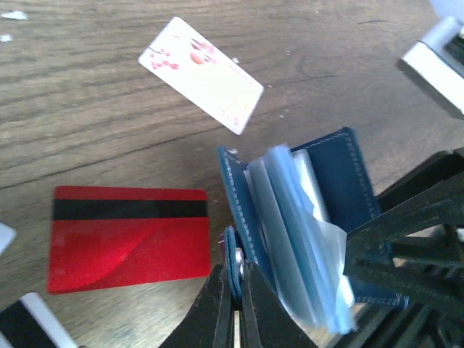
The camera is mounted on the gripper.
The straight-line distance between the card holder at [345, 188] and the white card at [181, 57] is 6 inches.
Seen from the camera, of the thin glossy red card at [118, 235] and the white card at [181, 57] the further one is the white card.
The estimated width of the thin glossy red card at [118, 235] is 2 inches.
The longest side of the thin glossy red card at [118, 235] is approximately 3 inches.
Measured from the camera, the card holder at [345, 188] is 6 inches away.
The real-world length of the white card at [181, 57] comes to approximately 3 inches.
